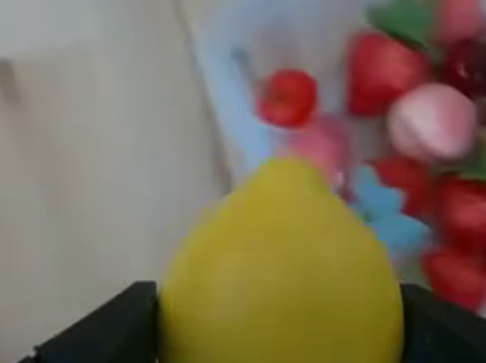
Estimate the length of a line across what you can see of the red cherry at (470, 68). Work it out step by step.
Actual size ≈ 2.1 cm
Opposite edges: (461, 91), (481, 42)
Apparent size = sqrt((481 - 461)^2 + (91 - 42)^2) = 53 px
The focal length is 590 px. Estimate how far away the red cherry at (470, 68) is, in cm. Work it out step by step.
Distance = focal length * actual size / apparent size = 590 * 2.1 / 53 = 23.4 cm
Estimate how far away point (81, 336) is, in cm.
8.0
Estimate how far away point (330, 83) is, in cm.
25.5
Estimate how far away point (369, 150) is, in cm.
24.7
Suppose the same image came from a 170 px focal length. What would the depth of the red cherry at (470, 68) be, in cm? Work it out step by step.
Distance = focal length * actual size / apparent size = 170 * 2.1 / 53 = 6.7 cm
